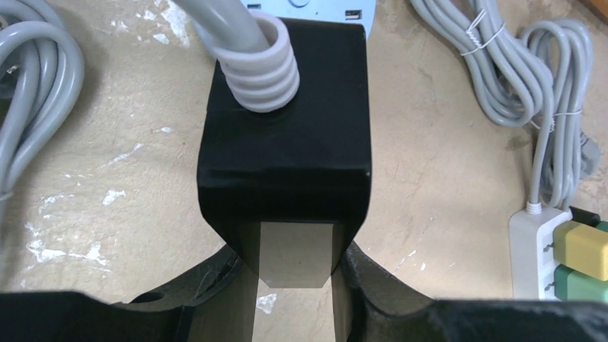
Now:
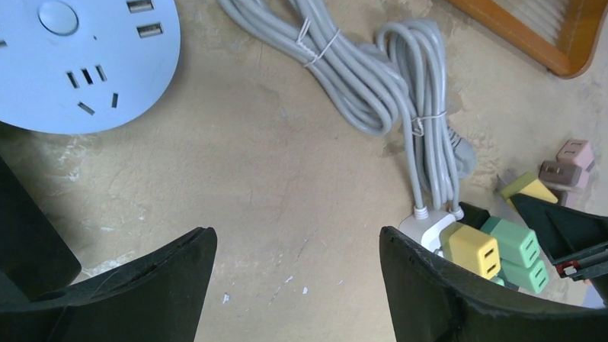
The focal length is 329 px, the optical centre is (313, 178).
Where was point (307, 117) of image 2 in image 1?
[451, 103]
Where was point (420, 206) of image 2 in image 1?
[535, 201]
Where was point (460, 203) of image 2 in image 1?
[569, 205]
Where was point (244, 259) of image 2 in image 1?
[381, 228]
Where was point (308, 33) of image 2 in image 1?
[478, 24]
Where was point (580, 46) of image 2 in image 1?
out of view
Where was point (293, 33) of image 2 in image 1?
[466, 23]
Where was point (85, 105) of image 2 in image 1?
hidden
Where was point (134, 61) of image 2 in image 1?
hidden
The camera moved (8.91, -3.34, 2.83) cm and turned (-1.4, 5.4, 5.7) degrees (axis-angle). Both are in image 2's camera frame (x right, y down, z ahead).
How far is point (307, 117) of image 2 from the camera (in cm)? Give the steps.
Same point in image 1: (451, 103)
Lens distortion: small
Without the rotation = (451, 103) rotated by (1.4, -5.4, -5.7) degrees = (408, 86)
Disparity in x = 408 - 307 = 101 px
Pixels from centre = 408 - 313 = 95 px
Depth = (focal length · move right - pixels from centre · move ahead) / disparity = (329 · 8.91 - 95 · 2.83) / 101 = (2931.39 - 268.85) / 101 = 2662.54 / 101 = 26.4 cm
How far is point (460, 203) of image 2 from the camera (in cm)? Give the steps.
Same point in image 1: (569, 205)
Lens distortion: small
Without the rotation = (569, 205) rotated by (1.4, -5.4, -5.7) degrees = (523, 173)
Disparity in x = 523 - 460 = 63 px
Pixels from centre = 523 - 313 = 210 px
Depth = (focal length · move right - pixels from centre · move ahead) / disparity = (329 · 8.91 - 210 · 2.83) / 63 = (2931.39 - 594.3) / 63 = 2337.09 / 63 = 37.1 cm
